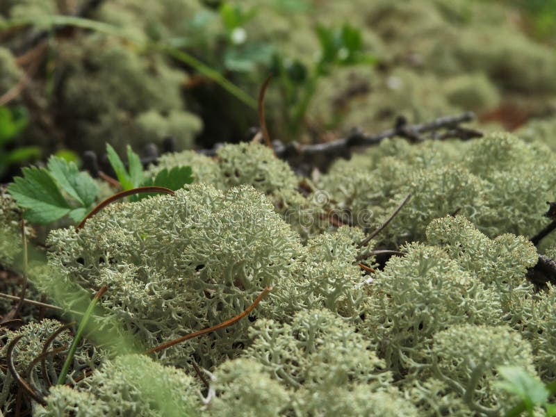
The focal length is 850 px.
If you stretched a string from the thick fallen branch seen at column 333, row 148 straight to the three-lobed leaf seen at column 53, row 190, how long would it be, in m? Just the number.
0.12
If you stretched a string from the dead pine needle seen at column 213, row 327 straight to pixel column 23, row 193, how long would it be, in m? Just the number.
0.09
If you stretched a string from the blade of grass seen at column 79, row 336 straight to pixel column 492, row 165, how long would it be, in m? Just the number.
0.15
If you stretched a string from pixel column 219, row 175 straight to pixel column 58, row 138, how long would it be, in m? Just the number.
0.20
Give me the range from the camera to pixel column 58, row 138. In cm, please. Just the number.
47
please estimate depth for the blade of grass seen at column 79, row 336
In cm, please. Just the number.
24
